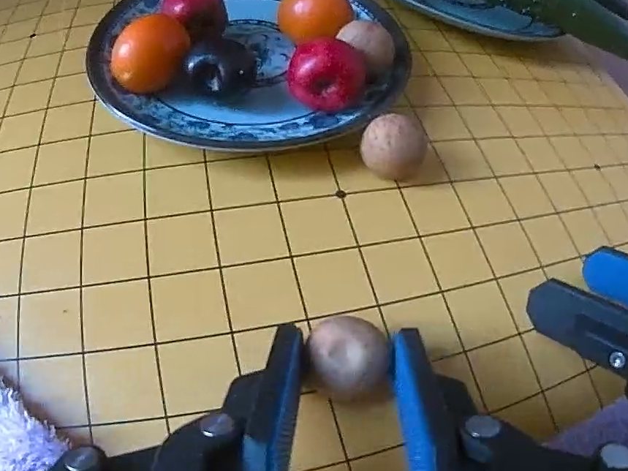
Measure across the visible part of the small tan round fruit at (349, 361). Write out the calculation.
True span ~ 2.4 cm
Opposite edges: (349, 315), (349, 402)
Span in the image = 402 - 315 = 87 px
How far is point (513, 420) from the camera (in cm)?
12.8
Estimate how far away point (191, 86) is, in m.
0.16
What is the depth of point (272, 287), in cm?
13.9
